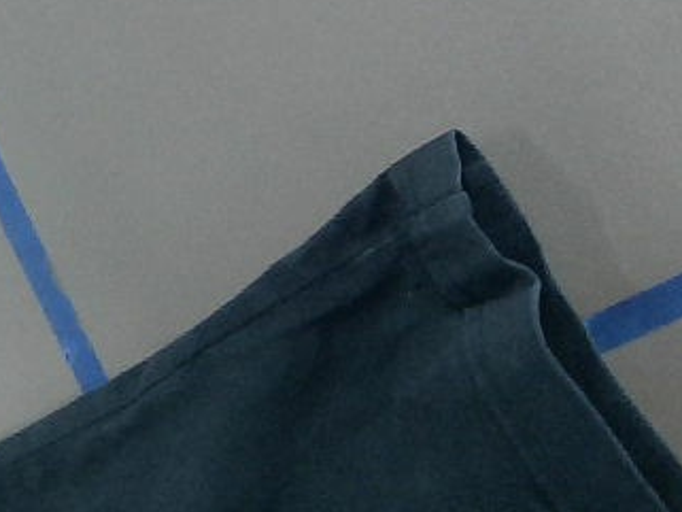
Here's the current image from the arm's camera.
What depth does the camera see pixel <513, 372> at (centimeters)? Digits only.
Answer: 24.9
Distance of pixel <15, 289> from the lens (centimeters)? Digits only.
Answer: 30.1
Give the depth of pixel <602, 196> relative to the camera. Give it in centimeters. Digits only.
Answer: 25.0
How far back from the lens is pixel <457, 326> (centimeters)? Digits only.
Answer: 25.3
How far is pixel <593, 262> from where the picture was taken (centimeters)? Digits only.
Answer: 25.1
